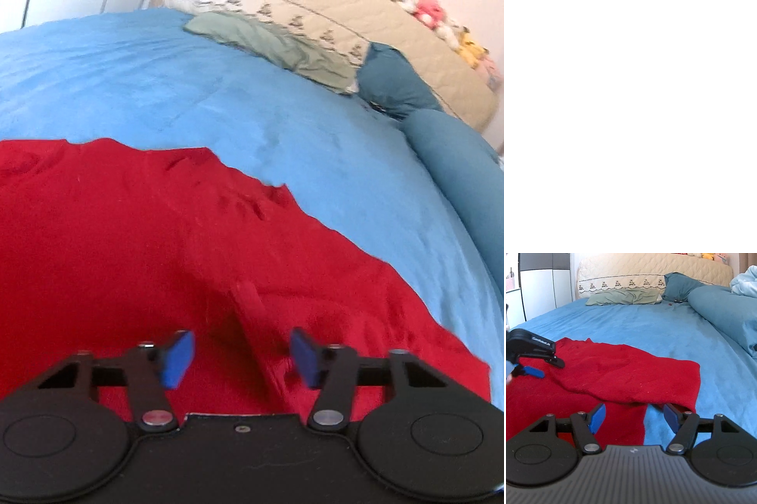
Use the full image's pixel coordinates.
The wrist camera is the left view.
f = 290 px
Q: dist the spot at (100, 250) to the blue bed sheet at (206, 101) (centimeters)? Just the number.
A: 30.6
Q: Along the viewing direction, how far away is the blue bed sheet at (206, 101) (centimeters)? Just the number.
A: 37.1
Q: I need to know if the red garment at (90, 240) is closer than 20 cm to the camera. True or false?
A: True
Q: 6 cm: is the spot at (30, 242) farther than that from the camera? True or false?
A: True
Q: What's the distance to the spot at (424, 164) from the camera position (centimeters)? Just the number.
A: 75.5
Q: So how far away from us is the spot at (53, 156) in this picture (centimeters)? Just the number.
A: 18.4
